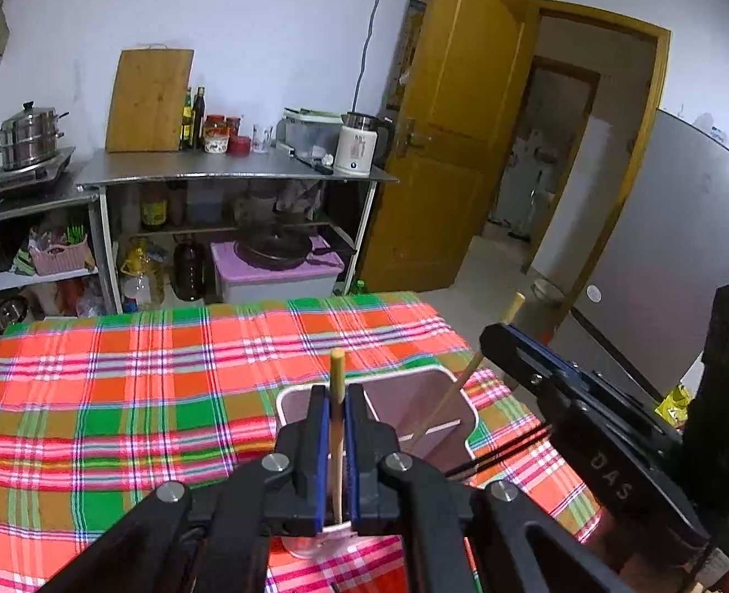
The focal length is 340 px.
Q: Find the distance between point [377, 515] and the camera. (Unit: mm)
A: 66
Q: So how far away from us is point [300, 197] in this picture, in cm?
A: 148.8
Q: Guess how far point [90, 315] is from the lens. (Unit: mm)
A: 1030
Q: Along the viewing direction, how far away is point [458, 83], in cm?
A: 130.9
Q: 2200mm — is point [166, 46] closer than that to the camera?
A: Yes.
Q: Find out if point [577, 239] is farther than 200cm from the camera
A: Yes.
